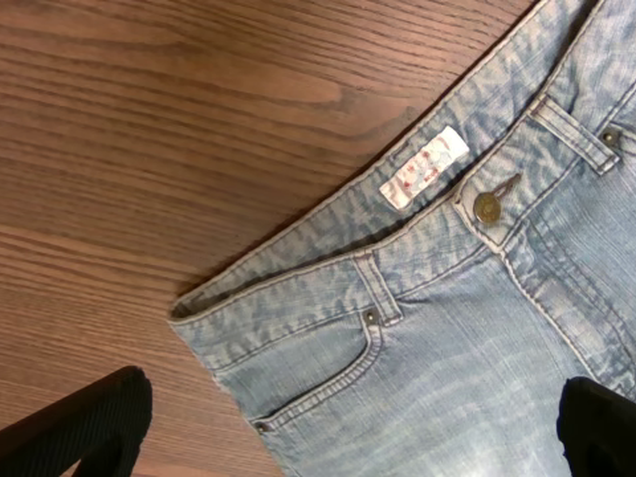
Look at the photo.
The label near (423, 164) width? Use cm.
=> 1.8 centimetres.
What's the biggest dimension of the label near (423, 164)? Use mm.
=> 53 millimetres.
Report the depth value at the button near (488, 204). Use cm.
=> 25.1 centimetres.
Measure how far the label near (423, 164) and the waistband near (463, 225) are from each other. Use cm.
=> 4.4 centimetres.
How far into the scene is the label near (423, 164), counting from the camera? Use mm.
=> 241 millimetres.
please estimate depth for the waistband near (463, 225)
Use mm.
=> 255 millimetres.
